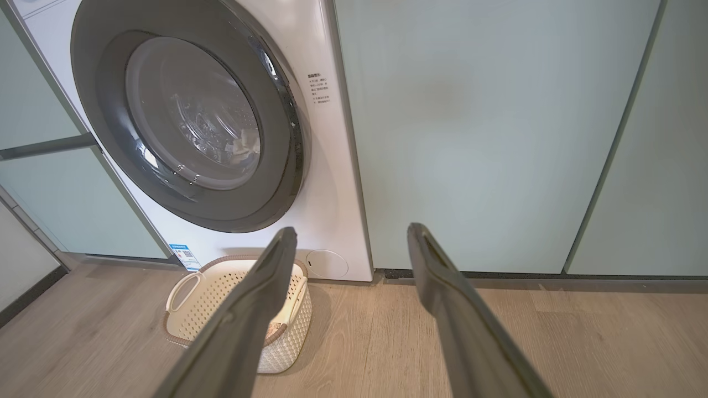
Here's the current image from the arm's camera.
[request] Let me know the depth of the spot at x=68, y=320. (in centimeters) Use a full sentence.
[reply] From where the picture was taken, the spot at x=68, y=320 is about 80.5 cm away.
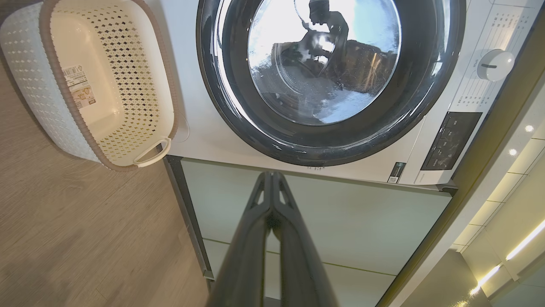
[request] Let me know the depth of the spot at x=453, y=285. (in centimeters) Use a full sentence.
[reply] From where the picture was taken, the spot at x=453, y=285 is about 124.2 cm away.
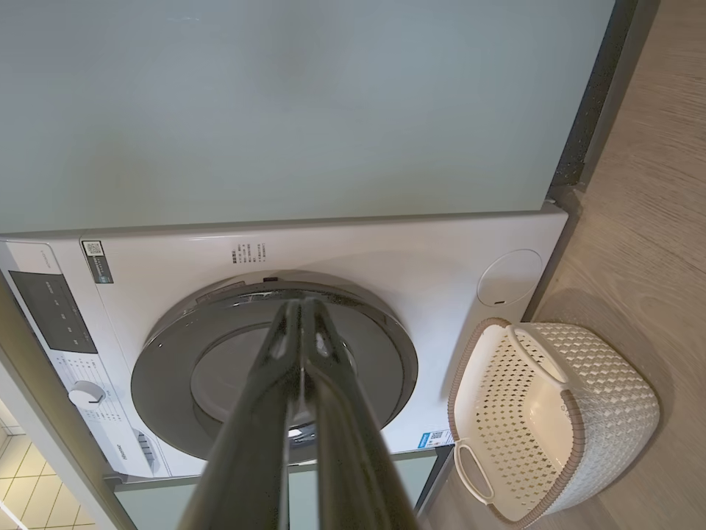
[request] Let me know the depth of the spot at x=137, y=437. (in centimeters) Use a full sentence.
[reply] From where the picture was taken, the spot at x=137, y=437 is about 64.0 cm away.
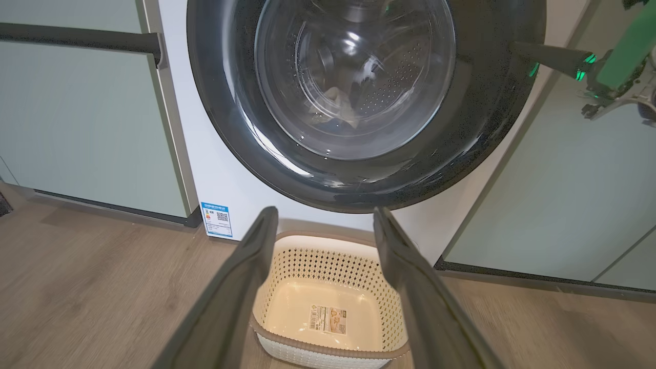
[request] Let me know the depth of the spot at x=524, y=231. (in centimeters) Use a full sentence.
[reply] From where the picture was taken, the spot at x=524, y=231 is about 54.5 cm away.
